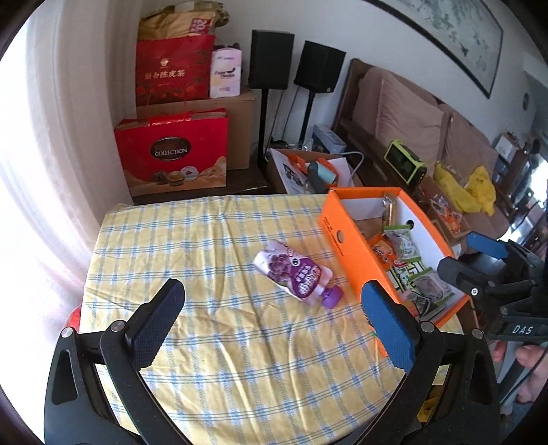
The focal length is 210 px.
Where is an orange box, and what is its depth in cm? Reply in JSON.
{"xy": [339, 207], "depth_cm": 28.5}
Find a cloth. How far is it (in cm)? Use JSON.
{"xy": [250, 365], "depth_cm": 19.1}
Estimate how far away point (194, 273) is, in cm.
26.1
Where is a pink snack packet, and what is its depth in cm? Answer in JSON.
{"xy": [303, 278], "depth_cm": 25.7}
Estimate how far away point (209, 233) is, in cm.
30.7
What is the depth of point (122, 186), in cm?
40.9
